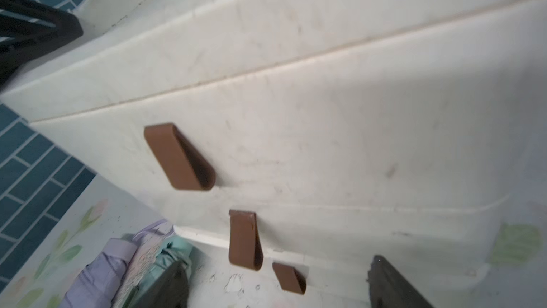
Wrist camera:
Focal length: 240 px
What is the longest measurement of the brown handle seen at (x=190, y=174)? Report lengths in m.
Answer:
0.037
What is the depth value of the brown handle seen at (x=190, y=174)? Report lengths in m.
Answer:
0.112
